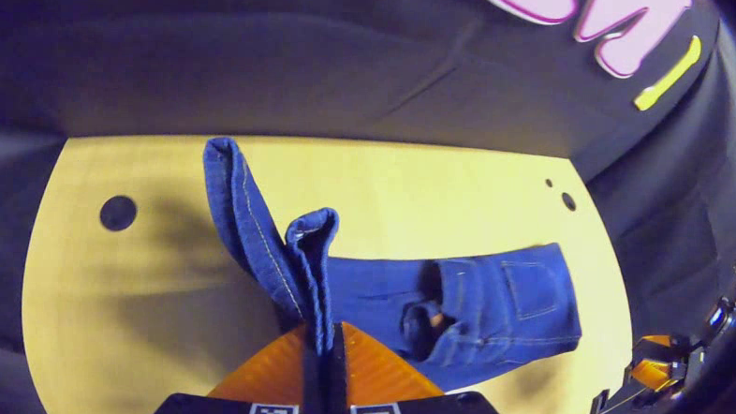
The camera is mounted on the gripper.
How far into the scene is the spot at pixel column 517, row 296, counting from the camera? A rough figure will do. Reply in plain English.
Looks like 0.39 m.
What distance separates the jeans at pixel column 478, row 302 from the camera? A rough figure will do. Reply in plain English. Don't guess: give "can't see it" if it isn't shown.
I'd say 0.36 m.
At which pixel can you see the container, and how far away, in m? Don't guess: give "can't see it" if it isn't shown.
can't see it
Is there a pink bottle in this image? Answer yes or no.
no
Please tell me the depth of the wooden table at pixel column 140, row 316 as seen from the camera. A rough figure will do. Reply in plain English. Don't guess: give "can't see it" if it isn't shown.
I'd say 0.24 m.
